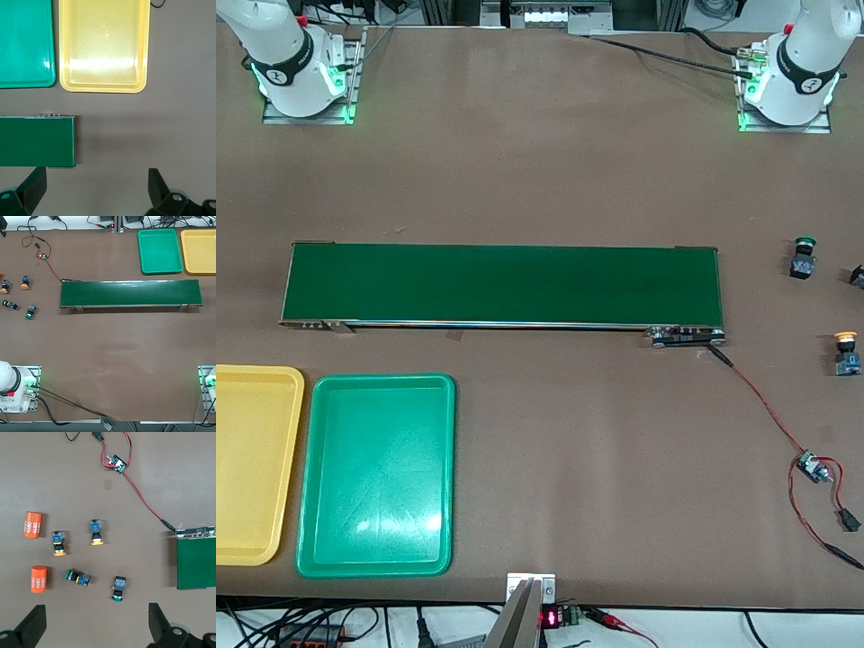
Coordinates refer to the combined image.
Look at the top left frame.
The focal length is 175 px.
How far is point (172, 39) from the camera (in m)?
0.54
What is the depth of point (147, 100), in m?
0.57
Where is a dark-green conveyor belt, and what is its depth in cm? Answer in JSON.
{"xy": [19, 141], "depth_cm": 51.1}
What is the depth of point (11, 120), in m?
0.50
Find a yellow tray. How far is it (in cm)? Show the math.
Position in the image: (103, 45)
Endpoints: (59, 46), (147, 46)
Size in pixels = 147 − 59 = 88 px
Physical size ≈ 26.5 cm
Distance from the camera = focal length × physical size / size in pixels = 175 × 26.5 / 88 = 52.7 cm
